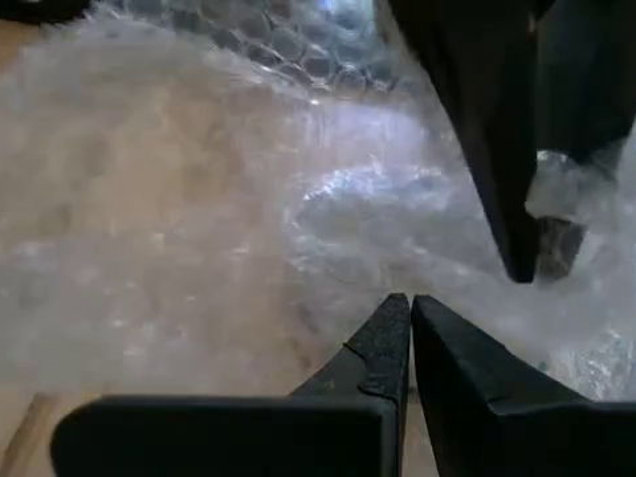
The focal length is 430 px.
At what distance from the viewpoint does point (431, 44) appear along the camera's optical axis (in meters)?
0.09

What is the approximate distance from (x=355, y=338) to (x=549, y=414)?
0.147ft

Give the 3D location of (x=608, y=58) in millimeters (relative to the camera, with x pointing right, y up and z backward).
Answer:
(62, 39, -86)

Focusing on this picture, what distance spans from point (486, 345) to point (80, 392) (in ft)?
0.56

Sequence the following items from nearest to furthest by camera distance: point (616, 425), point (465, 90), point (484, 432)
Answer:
point (616, 425), point (484, 432), point (465, 90)

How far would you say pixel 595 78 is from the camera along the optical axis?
0.09m

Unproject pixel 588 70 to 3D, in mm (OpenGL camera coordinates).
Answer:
(59, 37, -88)

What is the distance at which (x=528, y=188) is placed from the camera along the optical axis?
0.309 ft

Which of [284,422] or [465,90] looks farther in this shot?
[465,90]

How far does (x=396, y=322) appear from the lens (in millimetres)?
86

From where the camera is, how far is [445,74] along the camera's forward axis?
90 mm

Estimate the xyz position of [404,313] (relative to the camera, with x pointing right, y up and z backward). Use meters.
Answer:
(0.019, -0.016, -0.091)

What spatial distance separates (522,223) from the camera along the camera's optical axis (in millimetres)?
96

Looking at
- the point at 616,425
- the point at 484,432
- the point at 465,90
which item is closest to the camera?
the point at 616,425

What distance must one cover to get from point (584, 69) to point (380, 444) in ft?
0.30

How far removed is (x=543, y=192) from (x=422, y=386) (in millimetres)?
52

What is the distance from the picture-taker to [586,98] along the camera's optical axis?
3.54 inches

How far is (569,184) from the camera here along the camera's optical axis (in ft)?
0.31

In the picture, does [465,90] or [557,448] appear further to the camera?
[465,90]

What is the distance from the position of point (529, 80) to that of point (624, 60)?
22 millimetres

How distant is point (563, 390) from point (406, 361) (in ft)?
0.08

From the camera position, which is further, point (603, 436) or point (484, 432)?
point (484, 432)

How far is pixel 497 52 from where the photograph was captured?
0.08m
